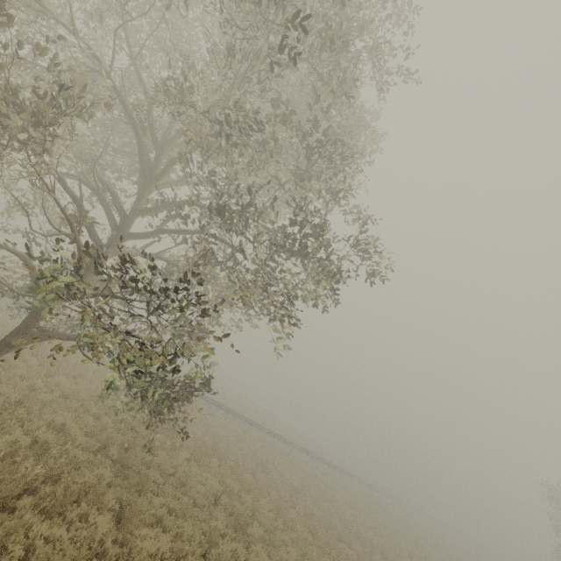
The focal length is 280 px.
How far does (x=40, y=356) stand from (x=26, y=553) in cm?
1065

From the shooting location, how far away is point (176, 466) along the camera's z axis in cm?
1160

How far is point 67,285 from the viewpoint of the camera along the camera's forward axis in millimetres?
5449

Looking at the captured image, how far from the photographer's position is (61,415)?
10.1 meters

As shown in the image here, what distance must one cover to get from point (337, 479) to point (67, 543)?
3022 cm

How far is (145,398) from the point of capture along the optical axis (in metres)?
9.12

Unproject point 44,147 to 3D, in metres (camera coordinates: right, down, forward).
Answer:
(-4.66, -2.62, 5.53)

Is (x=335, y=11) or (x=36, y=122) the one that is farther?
(x=335, y=11)

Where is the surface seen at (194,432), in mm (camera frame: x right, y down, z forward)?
(-5396, 9505, 17531)

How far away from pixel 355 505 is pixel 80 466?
78.2ft

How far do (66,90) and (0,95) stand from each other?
5.07 feet

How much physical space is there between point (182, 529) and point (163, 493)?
1.52m

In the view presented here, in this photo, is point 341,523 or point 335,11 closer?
point 335,11

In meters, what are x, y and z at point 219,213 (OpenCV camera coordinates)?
(-1.59, -1.75, 7.33)

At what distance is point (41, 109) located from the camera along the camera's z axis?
5.12 meters

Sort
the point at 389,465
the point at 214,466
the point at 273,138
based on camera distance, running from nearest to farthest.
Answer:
the point at 273,138 → the point at 214,466 → the point at 389,465

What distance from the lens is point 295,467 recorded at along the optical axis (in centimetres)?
2423

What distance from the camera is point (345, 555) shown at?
1320cm

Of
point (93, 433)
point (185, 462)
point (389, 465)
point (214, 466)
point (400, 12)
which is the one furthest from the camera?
point (389, 465)

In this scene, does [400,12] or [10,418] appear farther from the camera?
[400,12]

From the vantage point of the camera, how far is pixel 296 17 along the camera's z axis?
436cm
